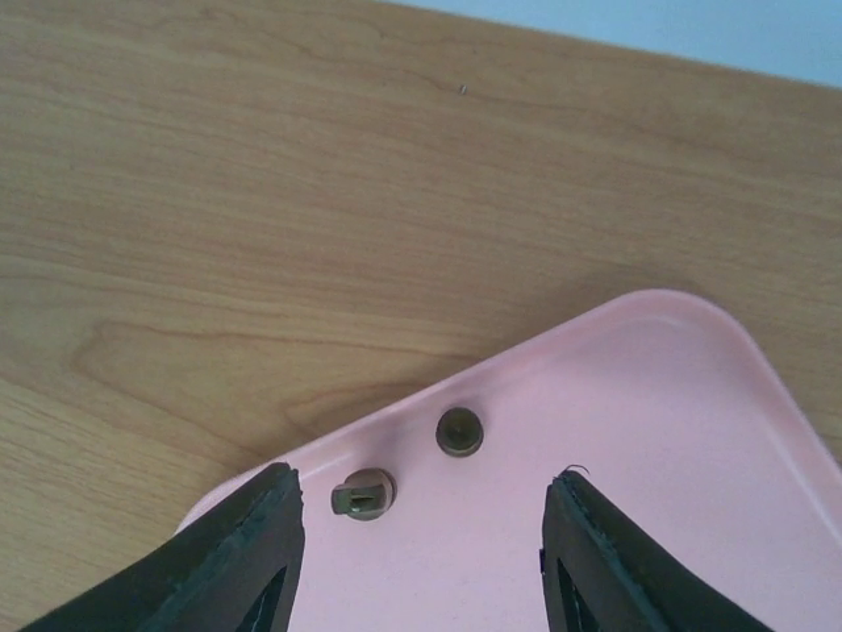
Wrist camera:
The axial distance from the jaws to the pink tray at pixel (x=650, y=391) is 0.087 m.
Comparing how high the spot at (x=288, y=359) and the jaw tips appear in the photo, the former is higher.
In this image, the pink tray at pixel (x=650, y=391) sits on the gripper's right.
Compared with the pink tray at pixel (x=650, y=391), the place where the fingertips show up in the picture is lower.
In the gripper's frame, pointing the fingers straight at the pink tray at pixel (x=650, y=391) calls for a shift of 0.081 m to the right and 0.035 m down.
